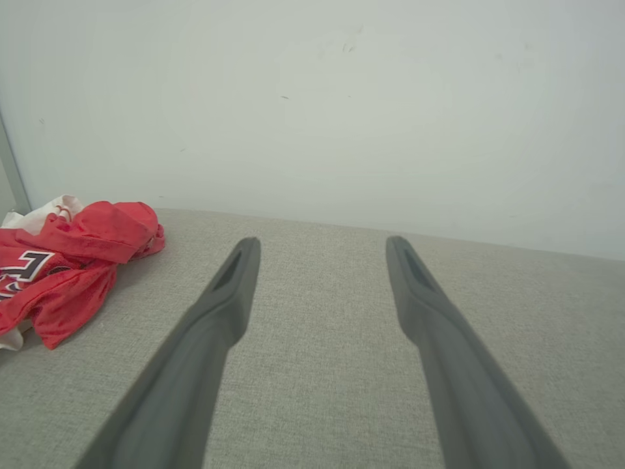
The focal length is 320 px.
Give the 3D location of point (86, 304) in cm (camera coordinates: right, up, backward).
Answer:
(-19.4, -6.0, -28.1)

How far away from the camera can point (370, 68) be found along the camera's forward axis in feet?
1.791

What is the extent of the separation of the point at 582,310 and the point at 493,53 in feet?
1.430

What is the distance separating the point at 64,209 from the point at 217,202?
394mm

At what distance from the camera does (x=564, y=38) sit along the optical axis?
48.1 cm

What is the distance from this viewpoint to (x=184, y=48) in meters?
0.572

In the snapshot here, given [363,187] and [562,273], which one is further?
[363,187]

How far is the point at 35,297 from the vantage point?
24.4 centimetres

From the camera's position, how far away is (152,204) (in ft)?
2.410

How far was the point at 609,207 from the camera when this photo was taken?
60.1cm

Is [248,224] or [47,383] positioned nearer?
[47,383]

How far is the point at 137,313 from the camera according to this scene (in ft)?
0.974

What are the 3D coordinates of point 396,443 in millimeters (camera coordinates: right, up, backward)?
(55, -137, -206)

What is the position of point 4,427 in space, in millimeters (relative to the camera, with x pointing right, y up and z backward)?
(-201, -126, -208)

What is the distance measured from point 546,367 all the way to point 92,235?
410 mm

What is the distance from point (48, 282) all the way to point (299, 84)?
1.585 feet

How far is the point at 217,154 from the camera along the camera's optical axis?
0.658 m

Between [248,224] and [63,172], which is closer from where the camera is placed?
[248,224]

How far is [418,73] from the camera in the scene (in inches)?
21.23

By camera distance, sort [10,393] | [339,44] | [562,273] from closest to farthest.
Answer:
[10,393] < [562,273] < [339,44]

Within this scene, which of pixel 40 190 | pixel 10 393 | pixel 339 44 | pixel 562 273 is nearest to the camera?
pixel 10 393

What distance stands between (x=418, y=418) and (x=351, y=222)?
493 mm

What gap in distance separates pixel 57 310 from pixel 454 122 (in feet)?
2.032
